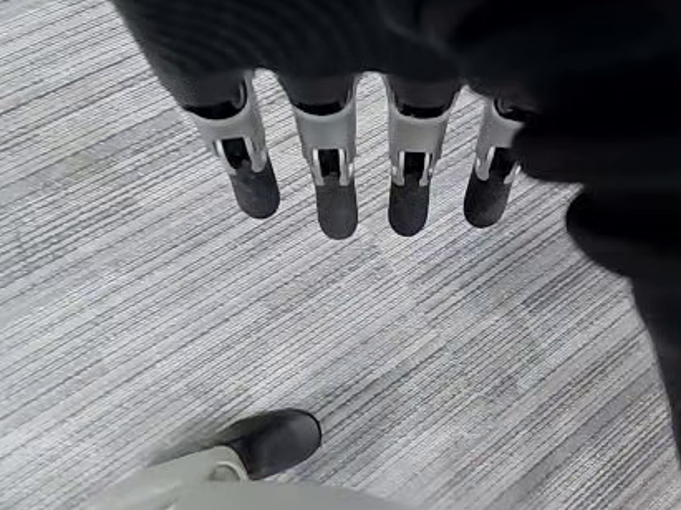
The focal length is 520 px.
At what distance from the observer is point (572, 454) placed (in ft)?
1.842

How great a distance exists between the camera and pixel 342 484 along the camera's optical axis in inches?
20.56

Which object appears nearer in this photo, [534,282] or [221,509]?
[221,509]

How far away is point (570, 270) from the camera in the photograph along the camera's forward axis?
0.622 metres

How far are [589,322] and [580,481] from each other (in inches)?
7.24

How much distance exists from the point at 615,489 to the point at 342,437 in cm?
32.0

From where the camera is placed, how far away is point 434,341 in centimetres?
57.1

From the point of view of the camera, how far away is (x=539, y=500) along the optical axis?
0.542 m

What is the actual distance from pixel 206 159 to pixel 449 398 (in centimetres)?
37.1

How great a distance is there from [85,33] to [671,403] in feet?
2.122

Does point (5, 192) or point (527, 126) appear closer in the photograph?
point (527, 126)

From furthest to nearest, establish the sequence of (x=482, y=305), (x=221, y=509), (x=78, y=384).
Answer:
1. (x=482, y=305)
2. (x=78, y=384)
3. (x=221, y=509)

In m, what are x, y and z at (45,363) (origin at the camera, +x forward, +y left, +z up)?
(0.502, 0.277, -0.104)

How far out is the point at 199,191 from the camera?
1.858 feet

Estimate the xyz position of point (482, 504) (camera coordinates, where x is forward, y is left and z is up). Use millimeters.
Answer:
(534, -153, -268)

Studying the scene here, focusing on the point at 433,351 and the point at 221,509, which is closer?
the point at 221,509

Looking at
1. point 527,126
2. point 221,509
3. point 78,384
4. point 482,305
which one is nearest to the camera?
point 527,126

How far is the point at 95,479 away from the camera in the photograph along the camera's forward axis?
1.598 ft

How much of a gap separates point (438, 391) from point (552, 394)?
5.43 inches

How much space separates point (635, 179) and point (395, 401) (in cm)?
52.1

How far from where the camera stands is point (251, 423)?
1.678ft

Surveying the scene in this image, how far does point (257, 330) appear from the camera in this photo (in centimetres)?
54.5

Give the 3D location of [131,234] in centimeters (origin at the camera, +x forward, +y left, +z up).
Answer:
(54.3, 21.1, 2.0)
